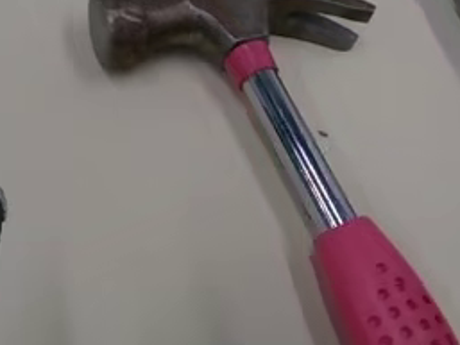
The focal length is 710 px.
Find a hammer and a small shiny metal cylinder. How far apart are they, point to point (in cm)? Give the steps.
Hammer: at (217, 15), depth ≈ 17.9 cm
Small shiny metal cylinder: at (317, 190), depth ≈ 16.5 cm
Gap in the image plane ≈ 4.9 cm
Depth gap = 17.9 − 16.5 = 1.4 cm
Distance = √(gap in the image plane² + depth gap²) = √(4.9² + 1.4²) = 5.1 cm
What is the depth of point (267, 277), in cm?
15.8
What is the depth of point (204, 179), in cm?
16.8
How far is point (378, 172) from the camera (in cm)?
17.8
